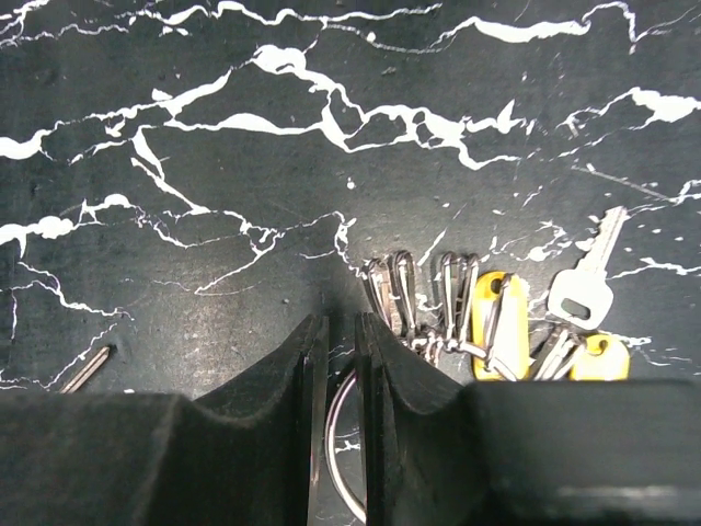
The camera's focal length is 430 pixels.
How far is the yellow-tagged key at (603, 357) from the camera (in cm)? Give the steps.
Real size: about 2.1 cm
Opposite edges: (579, 357), (629, 357)
Size in pixels = 629 - 579 = 50 px
Distance from the camera = focal length * real size / size in pixels = 430 * 2.1 / 50 = 18.1 cm
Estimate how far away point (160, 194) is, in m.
0.169
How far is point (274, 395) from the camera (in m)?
0.079
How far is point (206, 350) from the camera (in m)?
0.169
